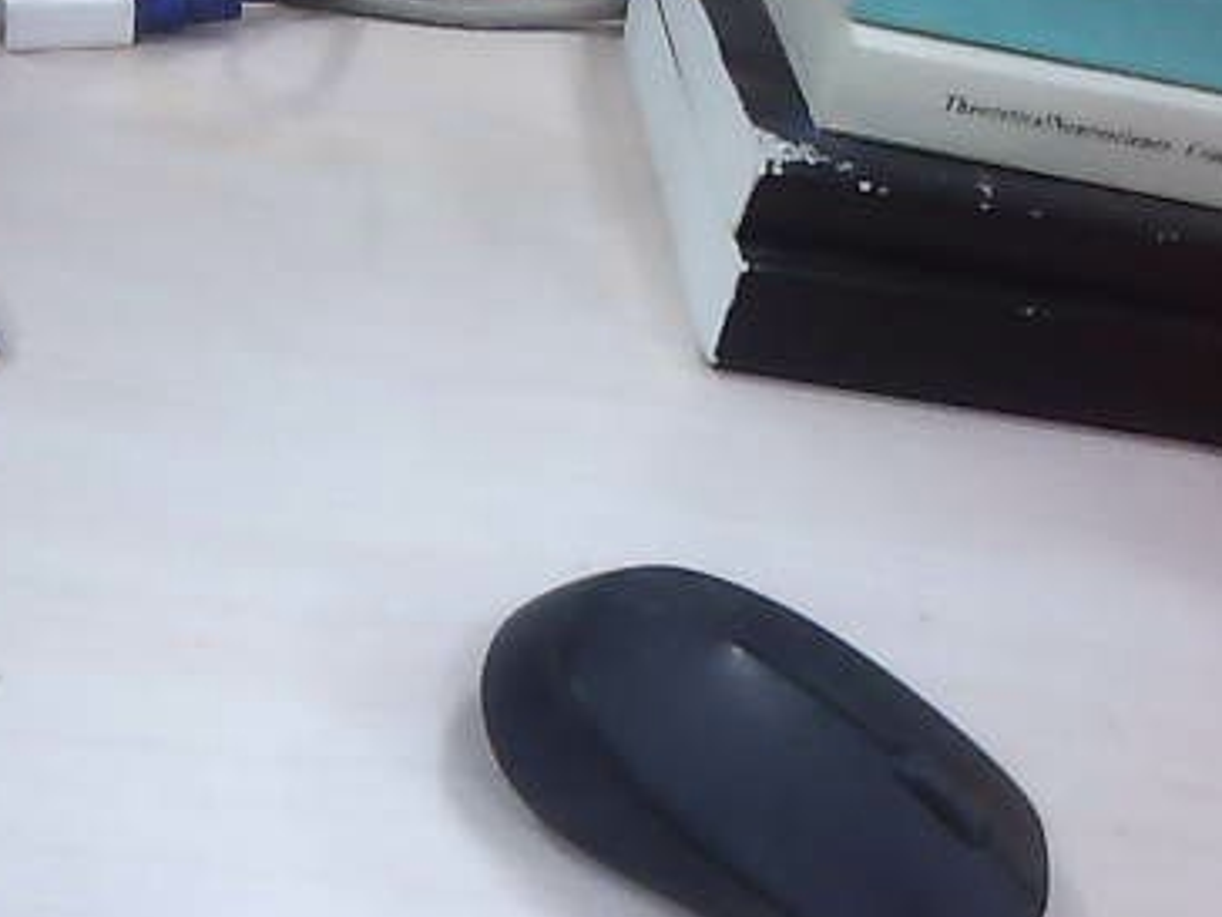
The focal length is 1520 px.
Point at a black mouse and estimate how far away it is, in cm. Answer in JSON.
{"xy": [767, 787], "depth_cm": 22.5}
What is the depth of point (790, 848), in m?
0.23
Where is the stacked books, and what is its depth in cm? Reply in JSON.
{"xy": [1055, 146], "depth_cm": 36.1}
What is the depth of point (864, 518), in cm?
32.3
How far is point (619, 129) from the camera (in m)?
0.44
